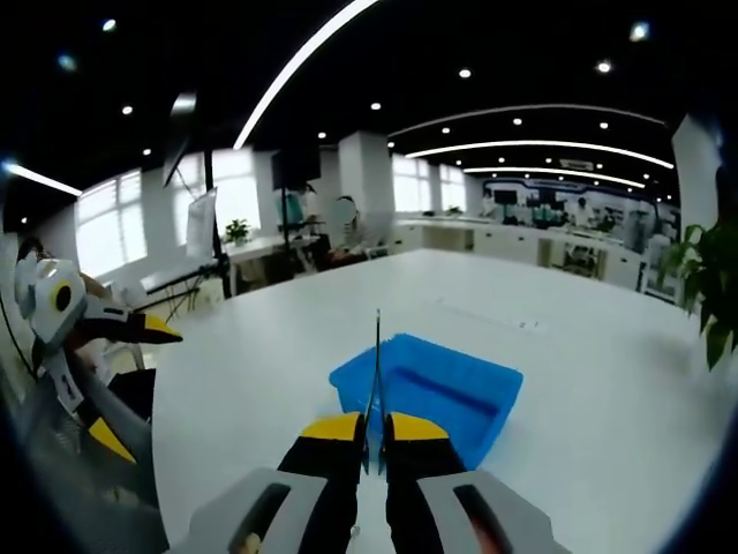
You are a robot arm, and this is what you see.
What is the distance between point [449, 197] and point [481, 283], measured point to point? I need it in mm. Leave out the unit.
5467
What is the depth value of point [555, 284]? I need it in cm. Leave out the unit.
58.7
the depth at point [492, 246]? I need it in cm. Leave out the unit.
240.3
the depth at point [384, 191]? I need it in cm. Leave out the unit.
427.3
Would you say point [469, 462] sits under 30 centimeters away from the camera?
yes
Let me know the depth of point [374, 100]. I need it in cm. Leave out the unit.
266.3
